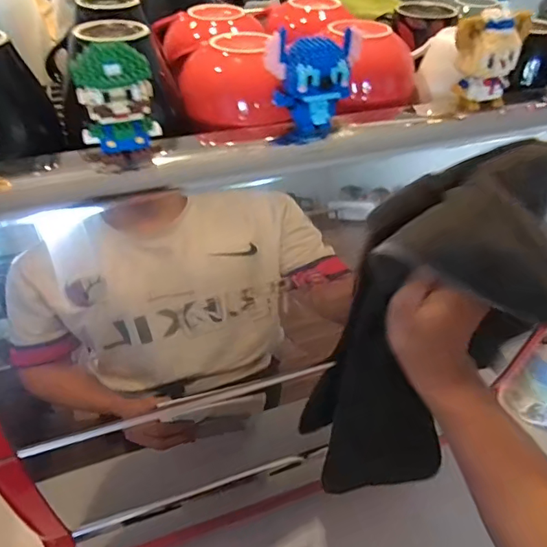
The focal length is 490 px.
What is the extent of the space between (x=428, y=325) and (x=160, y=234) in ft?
1.29

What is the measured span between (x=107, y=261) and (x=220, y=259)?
0.15m

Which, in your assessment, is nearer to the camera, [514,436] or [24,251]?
[514,436]

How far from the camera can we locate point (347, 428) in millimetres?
452

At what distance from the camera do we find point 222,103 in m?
0.34

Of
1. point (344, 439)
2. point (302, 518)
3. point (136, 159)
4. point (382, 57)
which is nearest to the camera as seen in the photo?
point (136, 159)

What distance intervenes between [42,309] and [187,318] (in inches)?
7.56

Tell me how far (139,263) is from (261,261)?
6.39 inches

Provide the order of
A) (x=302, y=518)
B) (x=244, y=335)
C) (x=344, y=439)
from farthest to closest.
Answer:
(x=244, y=335) > (x=302, y=518) > (x=344, y=439)

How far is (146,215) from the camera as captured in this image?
0.63 metres

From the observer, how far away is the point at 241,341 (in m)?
0.71

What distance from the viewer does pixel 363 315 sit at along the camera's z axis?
387 millimetres

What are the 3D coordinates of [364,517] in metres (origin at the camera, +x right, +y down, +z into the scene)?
(0.114, 0.308, 0.624)

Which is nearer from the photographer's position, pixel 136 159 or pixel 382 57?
pixel 136 159

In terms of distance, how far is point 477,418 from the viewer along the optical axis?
14.34 inches

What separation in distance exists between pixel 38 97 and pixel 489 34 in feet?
0.95

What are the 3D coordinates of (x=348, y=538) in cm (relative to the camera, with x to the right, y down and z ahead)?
(9.4, 33.4, 62.2)

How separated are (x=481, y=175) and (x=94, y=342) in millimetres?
548

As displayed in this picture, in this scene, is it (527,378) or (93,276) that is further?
(527,378)

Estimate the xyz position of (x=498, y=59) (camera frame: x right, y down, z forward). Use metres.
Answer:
(0.150, -0.144, 0.330)

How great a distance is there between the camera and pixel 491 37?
1.059 ft

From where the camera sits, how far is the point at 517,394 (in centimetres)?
75.1

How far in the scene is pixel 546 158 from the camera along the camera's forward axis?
1.152ft
